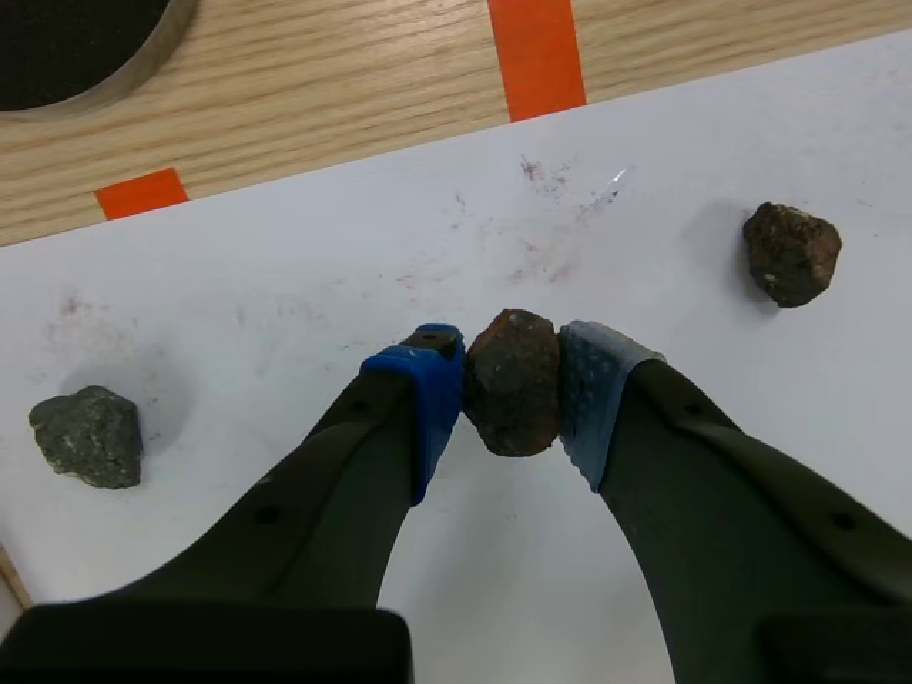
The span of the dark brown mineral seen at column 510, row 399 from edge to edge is 22mm.
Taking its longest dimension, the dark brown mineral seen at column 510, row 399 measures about 35mm.
